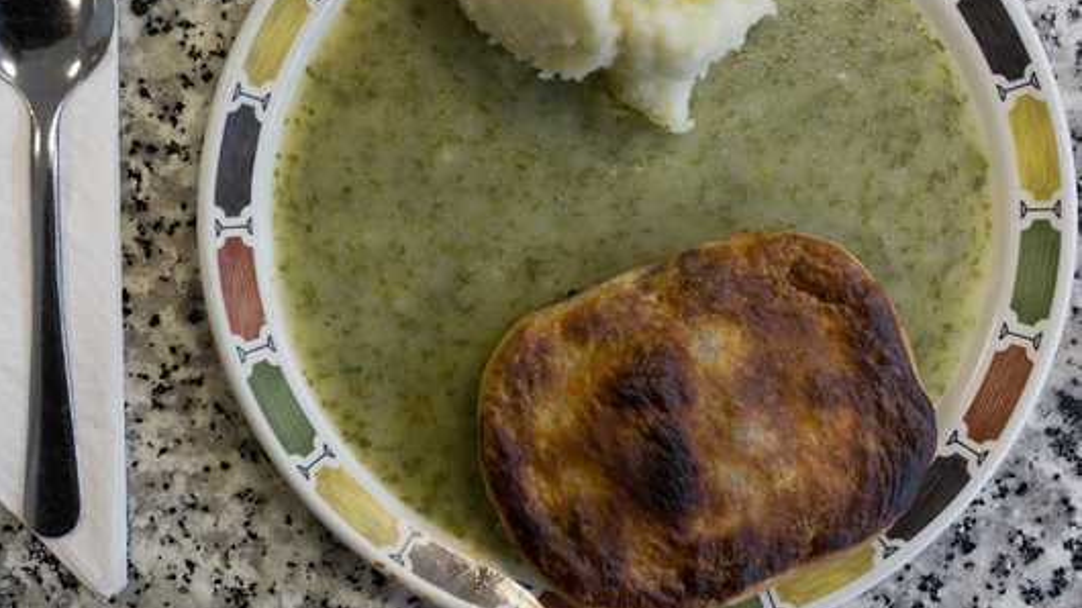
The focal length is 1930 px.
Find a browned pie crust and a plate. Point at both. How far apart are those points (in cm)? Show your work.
Browned pie crust: at (705, 425), depth ≈ 52.0 cm
Plate: at (964, 407), depth ≈ 54.0 cm
Offset across the image ≈ 7.6 cm
Depth offset = 54.0 − 52.0 = 2.0 cm
Total distance = √(offset across the image² + depth offset²) = √(7.6² + 2.0²) = 7.9 cm
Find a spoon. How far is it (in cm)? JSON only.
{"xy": [39, 60], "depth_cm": 54.0}
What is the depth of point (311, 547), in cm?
54.8
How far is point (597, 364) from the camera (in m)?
0.524
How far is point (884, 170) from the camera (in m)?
0.545
